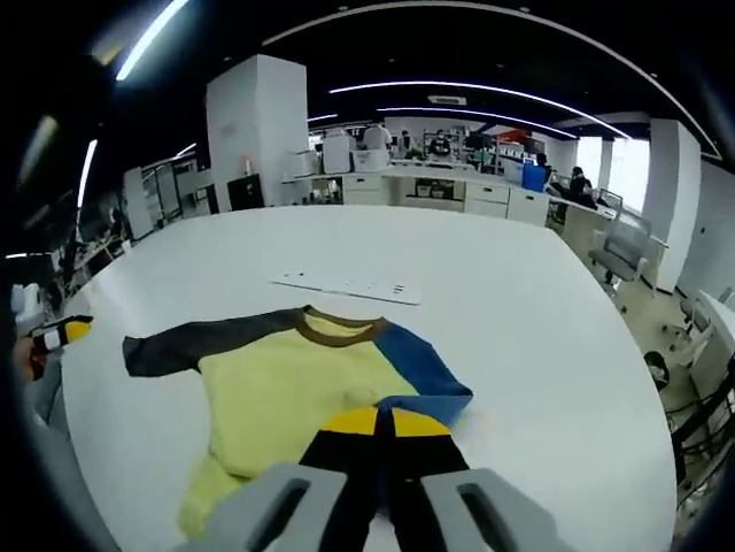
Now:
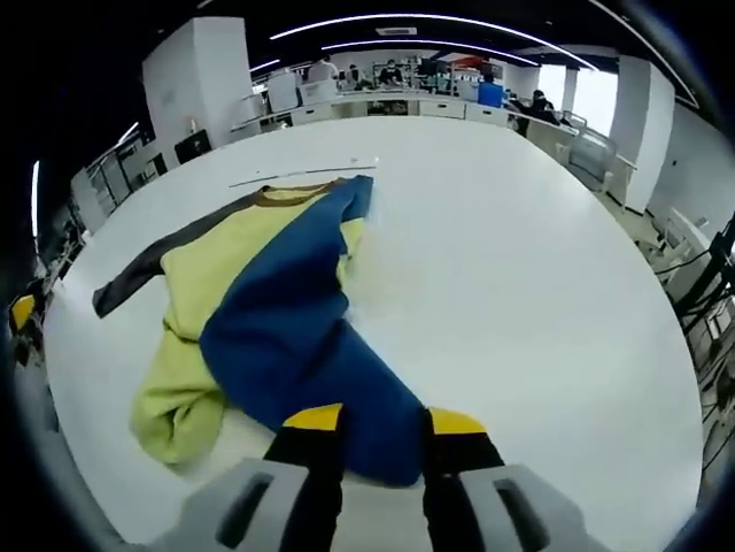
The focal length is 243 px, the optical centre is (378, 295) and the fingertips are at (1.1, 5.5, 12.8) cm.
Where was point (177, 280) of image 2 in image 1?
[218, 399]
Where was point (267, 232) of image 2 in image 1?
[307, 377]
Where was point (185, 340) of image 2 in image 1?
[233, 476]
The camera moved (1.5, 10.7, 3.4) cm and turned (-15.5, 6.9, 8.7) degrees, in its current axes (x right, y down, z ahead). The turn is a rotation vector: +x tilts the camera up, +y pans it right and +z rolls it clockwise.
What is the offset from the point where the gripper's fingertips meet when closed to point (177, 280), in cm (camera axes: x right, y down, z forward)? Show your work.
Same point in image 1: (218, 399)
Lens distortion: too large to triangulate
Depth by eye ≈ 16.9 cm
Right of the camera ≈ -18.8 cm
Down from the camera ≈ -1.5 cm
From the fingertips = (right, down, depth) - fingertips = (-18.8, -1.5, 16.9) - (1.1, 5.5, 12.8) = (-19.9, -7.0, 4.1) cm
If I closed now, would that point be between the fingertips? no
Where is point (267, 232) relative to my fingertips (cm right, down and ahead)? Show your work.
Same point in image 1: (307, 377)
Lens distortion: too large to triangulate
Depth by eye ≈ 23.8 cm
Right of the camera ≈ -12.1 cm
Down from the camera ≈ -6.8 cm
From the fingertips = (right, down, depth) - fingertips = (-12.1, -6.8, 23.8) - (1.1, 5.5, 12.8) = (-13.2, -12.3, 11.0) cm
If I closed now, would that point be between the fingertips? no
